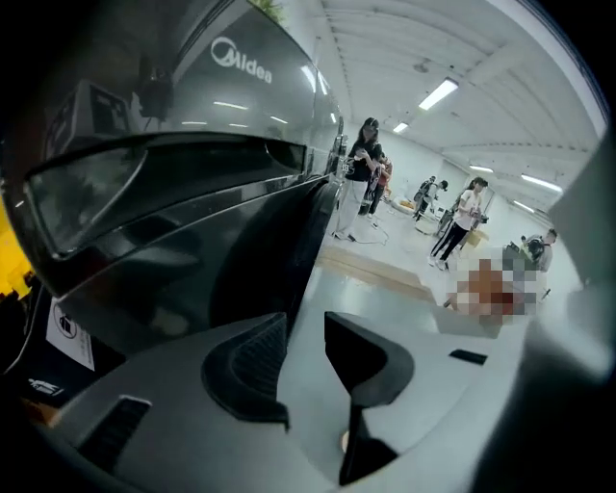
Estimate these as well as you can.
The range from the camera to point column 372, row 130 is 1.3 m.
The straight-line distance between point column 396, row 234 and point column 389, row 243 is 0.6 m.
From the viewpoint of this photo, point column 396, row 234 is 2.7 m away.
In this image, the depth of point column 389, row 243 is roughly 2.3 m.
Between point column 372, row 178 and point column 323, row 301, the one lying at greater depth is point column 372, row 178.
A straight line from point column 372, row 178 to point column 344, row 325 would be 1.9 m long.
Ranking point column 437, row 247 and point column 344, row 325 by depth, the farther comes out as point column 437, row 247.
